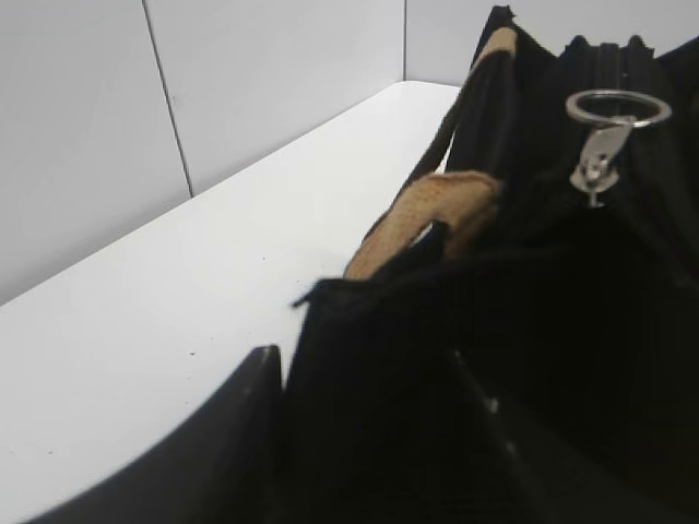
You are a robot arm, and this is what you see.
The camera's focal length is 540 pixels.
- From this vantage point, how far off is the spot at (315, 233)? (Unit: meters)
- 0.481 meters
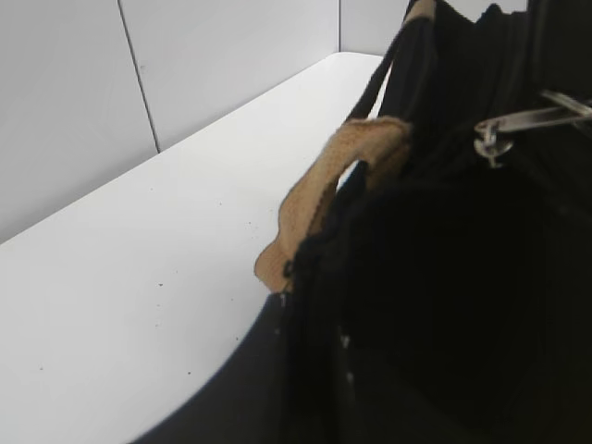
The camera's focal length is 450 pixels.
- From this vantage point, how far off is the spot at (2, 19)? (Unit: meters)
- 0.364 meters
